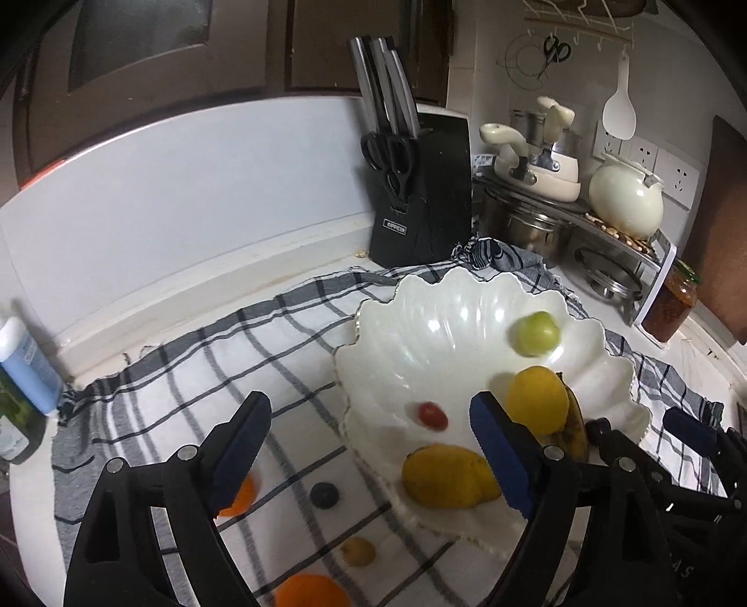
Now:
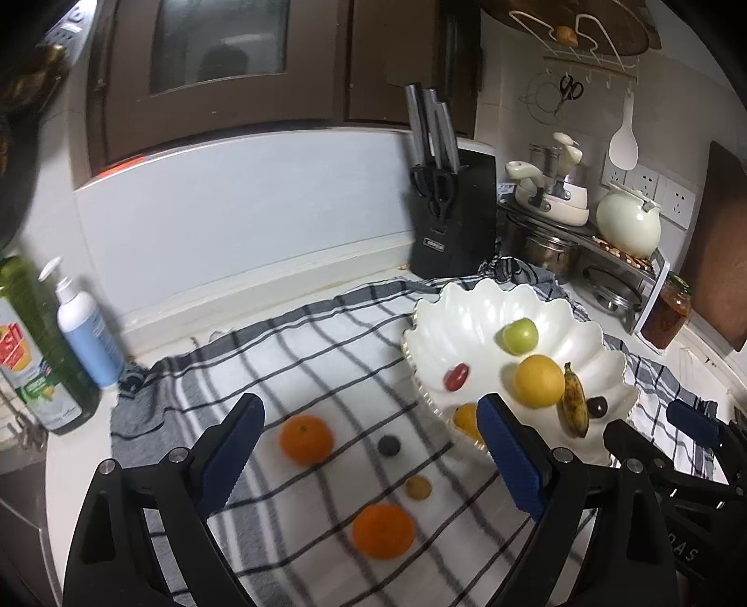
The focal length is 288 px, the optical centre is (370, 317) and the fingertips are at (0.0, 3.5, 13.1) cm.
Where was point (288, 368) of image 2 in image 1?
[214, 389]
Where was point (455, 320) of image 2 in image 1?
[415, 323]
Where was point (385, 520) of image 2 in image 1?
[309, 595]
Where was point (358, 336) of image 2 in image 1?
[298, 346]
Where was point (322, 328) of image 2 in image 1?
[257, 337]
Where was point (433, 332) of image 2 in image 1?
[384, 341]
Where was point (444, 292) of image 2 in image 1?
[400, 288]
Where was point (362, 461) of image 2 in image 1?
[292, 512]
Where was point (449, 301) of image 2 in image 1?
[407, 300]
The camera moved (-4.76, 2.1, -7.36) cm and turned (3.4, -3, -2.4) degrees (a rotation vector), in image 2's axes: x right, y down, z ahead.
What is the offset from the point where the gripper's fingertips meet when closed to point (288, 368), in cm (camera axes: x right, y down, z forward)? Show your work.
Same point in image 1: (214, 389)
Lens distortion: too large to triangulate
Depth ~ 32.5 cm
Right of the camera ~ -9.6 cm
Down from the camera ~ 6.0 cm
From the fingertips = (right, down, depth) - fingertips = (-9.6, 6.0, 32.5) - (0.0, 3.5, 13.1) = (-9.6, 2.5, 19.4) cm
Between the fingers? no
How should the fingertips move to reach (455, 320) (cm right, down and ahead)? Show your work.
Same point in image 1: (415, 323)
Lens distortion: too large to triangulate
Depth ~ 35.3 cm
Right of the camera ~ 10.8 cm
Down from the camera ~ 0.4 cm
From the fingertips = (right, down, depth) - fingertips = (10.8, 0.4, 35.3) - (0.0, 3.5, 13.1) = (10.8, -3.1, 22.2) cm
Between the fingers? no
